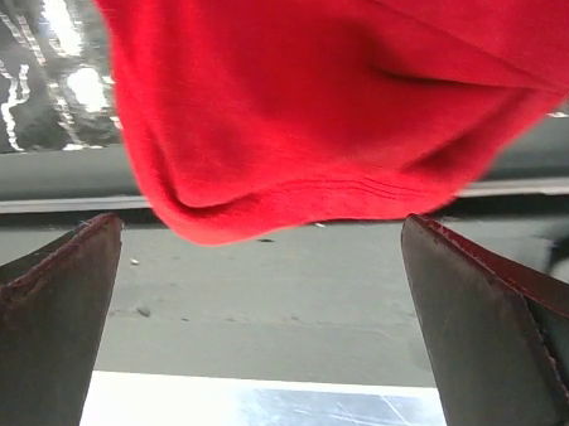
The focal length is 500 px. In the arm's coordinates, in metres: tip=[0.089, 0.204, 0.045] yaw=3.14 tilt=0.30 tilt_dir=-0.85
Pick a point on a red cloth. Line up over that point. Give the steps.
Red cloth: pixel (338, 27)
Where the gripper would land: (271, 190)
Offset right in the picture ≈ 0.017 m
Offset up in the picture ≈ 0.053 m
Picture right, in the arm's axes = (cos(yaw), sin(yaw)) = (cos(3.14), sin(3.14)) = (-1.000, 0.002)
Picture up, in the arm's axes = (-sin(yaw), cos(yaw)) = (-0.002, -1.000)
Move = offset right * picture right + offset up * picture up = 0.017 * (-1.000, 0.002) + 0.053 * (-0.002, -1.000) = (-0.017, -0.053) m
Goal = tip + move = (0.089, 0.204) + (-0.017, -0.053) = (0.072, 0.151) m
Length of the move = sqrt((-0.017)^2 + (-0.053)^2) = 0.056 m
Lined up already (within 0.02 m)? 0.056 >= 0.02, so no
